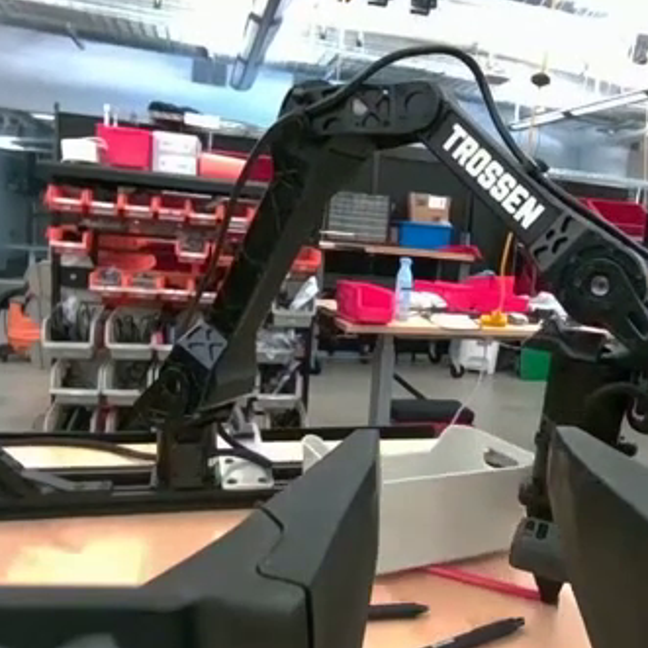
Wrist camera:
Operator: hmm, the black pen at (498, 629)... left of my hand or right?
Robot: Right, I think.
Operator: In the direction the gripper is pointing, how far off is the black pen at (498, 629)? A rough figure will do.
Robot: 26 centimetres more.
